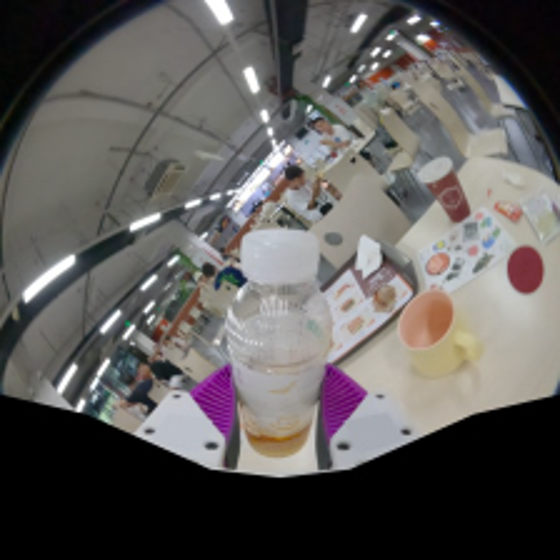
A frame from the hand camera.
The distance from the camera to the point at (241, 123) is 5.3m.
Between the point at (433, 226) and the point at (461, 291), the one more in the foreground is the point at (461, 291).
When the point at (208, 116) and the point at (306, 143) are compared by distance to the camera, the closer is the point at (208, 116).
